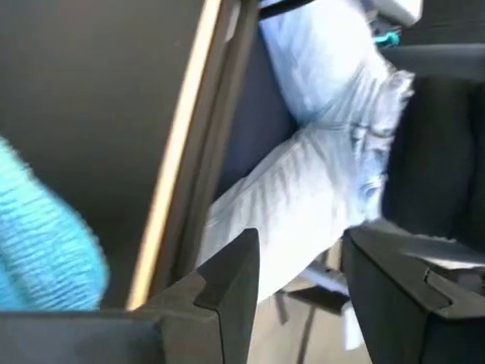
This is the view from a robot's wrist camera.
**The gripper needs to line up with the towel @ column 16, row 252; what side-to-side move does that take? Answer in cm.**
Looks like 7.6 cm left.

